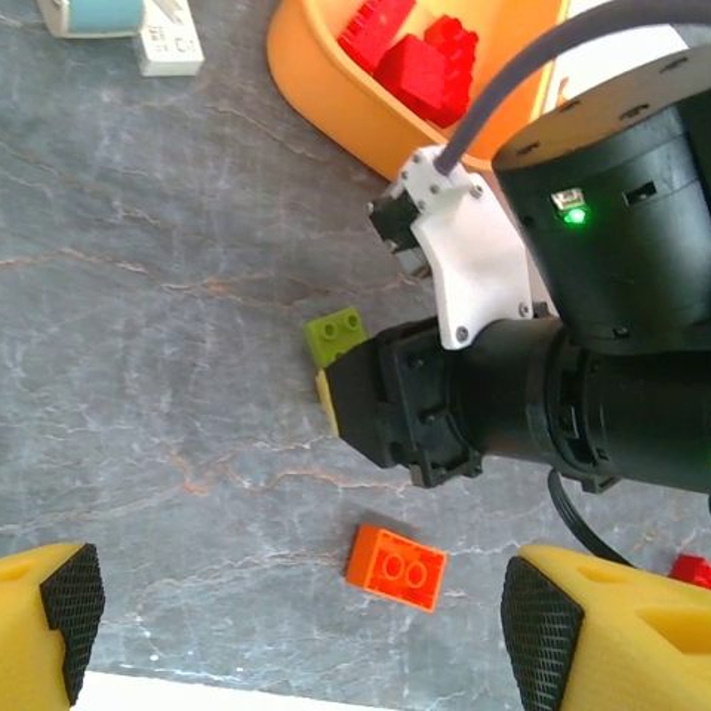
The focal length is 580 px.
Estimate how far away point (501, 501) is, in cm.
37.8
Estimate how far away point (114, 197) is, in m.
0.28
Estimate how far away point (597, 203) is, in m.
0.14
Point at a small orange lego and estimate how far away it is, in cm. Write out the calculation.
Location: (388, 566)
Opposite edges: (352, 552), (440, 581)
Span in the image = sqrt((440 - 352)**2 + (581 - 552)**2) = 93 px
Actual span ~ 5.2 cm
Depth = focal length * actual span / span in the image = 580 * 5.2 / 93 = 32.4 cm
